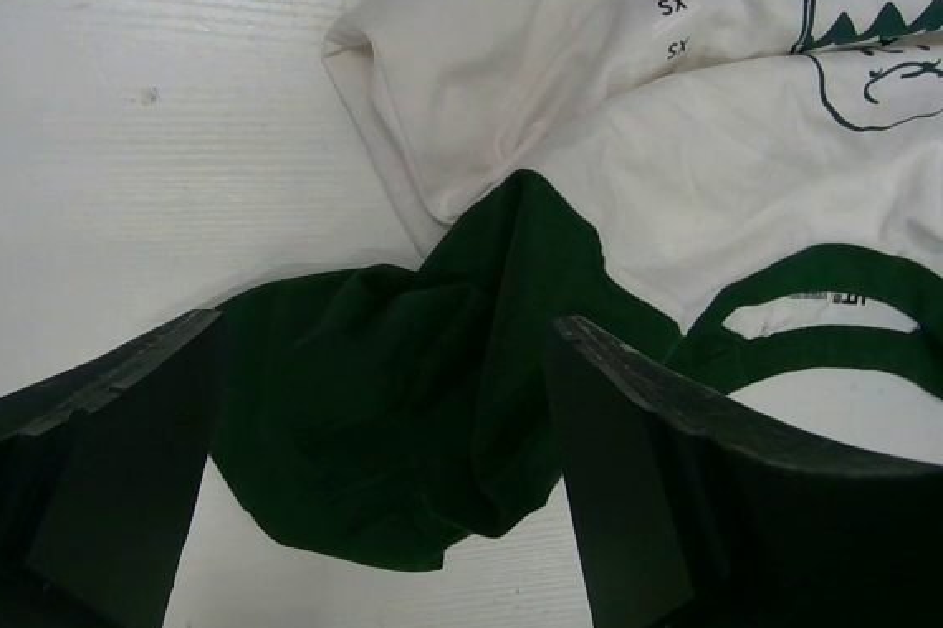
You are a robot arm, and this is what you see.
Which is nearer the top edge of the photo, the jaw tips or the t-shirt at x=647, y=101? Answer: The t-shirt at x=647, y=101 is nearer the top of the photo than the jaw tips.
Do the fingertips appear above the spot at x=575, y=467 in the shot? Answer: Yes.
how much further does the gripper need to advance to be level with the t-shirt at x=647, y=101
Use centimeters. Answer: The t-shirt at x=647, y=101: 11.7 centimeters.
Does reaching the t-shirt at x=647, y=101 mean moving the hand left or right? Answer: The t-shirt at x=647, y=101? right.
